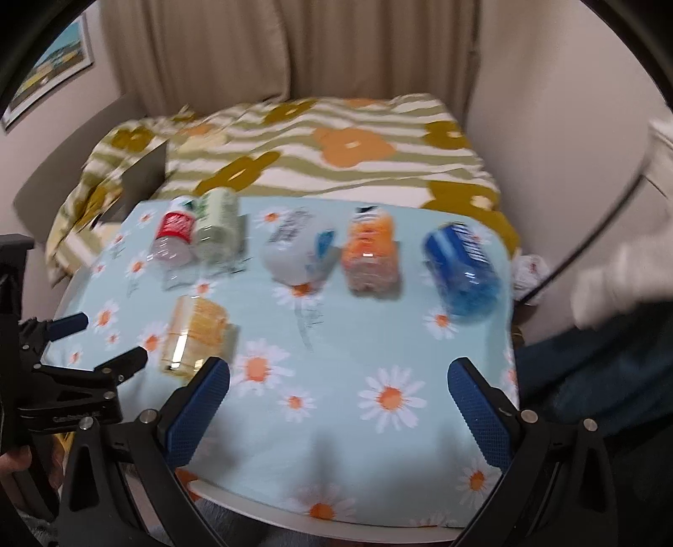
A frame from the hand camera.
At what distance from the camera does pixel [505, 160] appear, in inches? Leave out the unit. 30.1
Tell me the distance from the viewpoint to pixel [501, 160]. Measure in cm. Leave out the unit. 79.7
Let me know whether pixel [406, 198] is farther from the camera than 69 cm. No.
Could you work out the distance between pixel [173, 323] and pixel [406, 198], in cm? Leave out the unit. 48.2
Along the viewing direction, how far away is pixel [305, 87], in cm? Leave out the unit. 113.8
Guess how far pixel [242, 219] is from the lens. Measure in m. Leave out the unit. 0.365
